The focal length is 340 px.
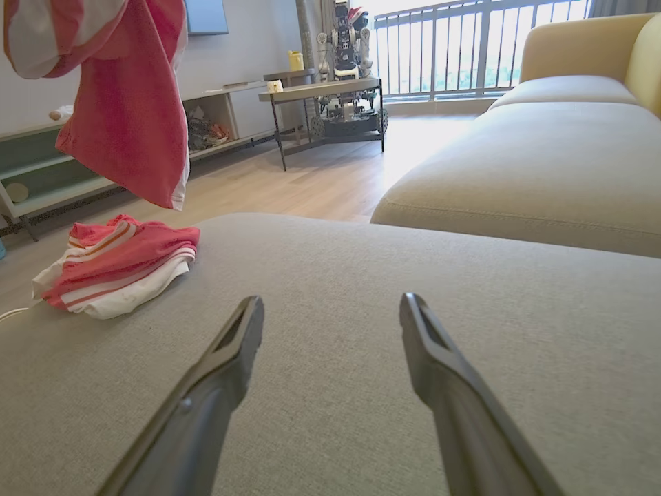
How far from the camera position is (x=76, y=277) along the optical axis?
1.021 ft

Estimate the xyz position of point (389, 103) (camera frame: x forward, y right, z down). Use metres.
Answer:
(3.998, 0.668, -1.632)

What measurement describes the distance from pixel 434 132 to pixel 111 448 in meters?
3.127

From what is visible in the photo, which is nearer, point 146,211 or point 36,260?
point 36,260

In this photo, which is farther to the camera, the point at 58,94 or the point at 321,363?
the point at 58,94

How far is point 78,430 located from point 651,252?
2.199 feet

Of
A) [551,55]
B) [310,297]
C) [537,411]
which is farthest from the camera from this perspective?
[551,55]

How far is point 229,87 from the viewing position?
2606 mm

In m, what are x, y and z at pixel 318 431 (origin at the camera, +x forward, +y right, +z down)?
(0.191, -0.007, 0.108)

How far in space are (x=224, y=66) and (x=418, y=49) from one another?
2.132 metres

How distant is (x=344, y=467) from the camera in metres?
0.172

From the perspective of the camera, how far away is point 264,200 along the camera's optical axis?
185.2 cm

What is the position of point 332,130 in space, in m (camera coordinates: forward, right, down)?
(3.040, 0.020, -1.015)

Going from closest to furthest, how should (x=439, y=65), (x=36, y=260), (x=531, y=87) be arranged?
(x=36, y=260), (x=531, y=87), (x=439, y=65)

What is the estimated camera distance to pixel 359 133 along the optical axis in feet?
9.861

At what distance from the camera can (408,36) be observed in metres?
3.826

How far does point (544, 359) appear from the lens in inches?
8.38

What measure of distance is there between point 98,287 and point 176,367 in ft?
0.455

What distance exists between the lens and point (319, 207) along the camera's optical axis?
1.683 metres

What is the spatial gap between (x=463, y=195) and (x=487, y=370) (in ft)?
1.454

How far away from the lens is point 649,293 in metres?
0.261

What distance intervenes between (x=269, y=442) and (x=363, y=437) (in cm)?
5.6

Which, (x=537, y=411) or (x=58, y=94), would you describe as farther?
(x=58, y=94)
